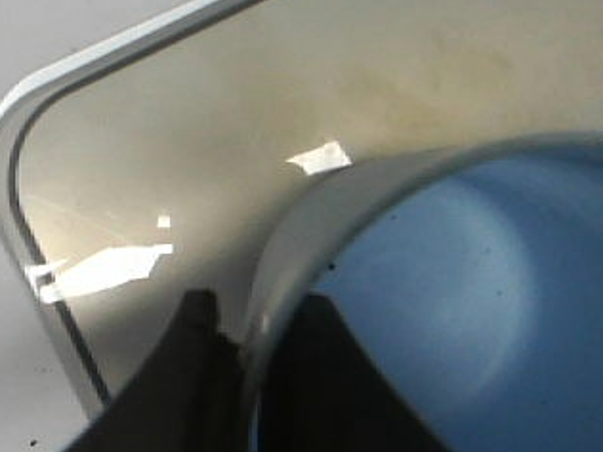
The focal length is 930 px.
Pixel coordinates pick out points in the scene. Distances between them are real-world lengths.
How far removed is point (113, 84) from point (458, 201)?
0.242 ft

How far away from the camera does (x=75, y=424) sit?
0.224 m

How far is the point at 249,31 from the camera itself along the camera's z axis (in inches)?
7.33

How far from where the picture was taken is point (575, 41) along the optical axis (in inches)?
7.65

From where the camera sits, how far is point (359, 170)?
187 mm

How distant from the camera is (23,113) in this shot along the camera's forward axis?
0.184 meters

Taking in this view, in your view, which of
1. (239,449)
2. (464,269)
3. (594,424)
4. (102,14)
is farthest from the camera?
(102,14)

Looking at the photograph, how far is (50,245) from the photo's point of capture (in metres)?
0.185

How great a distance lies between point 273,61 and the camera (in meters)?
0.187

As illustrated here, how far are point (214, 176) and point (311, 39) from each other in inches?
1.35

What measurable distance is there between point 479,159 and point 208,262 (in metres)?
0.057

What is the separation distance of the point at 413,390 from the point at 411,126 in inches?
2.10

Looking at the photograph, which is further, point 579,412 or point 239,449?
point 579,412

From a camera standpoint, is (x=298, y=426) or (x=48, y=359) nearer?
(x=298, y=426)

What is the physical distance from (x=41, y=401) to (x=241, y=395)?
13.0 cm

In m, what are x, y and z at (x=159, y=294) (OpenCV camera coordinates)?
(-0.028, 0.014, 0.187)

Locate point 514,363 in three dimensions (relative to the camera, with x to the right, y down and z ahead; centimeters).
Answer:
(4.2, 2.7, 19.0)

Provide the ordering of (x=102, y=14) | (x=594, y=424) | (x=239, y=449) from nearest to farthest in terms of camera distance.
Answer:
(x=239, y=449), (x=594, y=424), (x=102, y=14)

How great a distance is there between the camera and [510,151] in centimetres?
17.5

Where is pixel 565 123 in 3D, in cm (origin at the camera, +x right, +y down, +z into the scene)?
(5.4, -2.1, 19.4)

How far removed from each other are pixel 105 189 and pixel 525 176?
8.3 cm

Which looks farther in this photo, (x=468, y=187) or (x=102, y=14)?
(x=102, y=14)

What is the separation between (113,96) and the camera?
0.184m
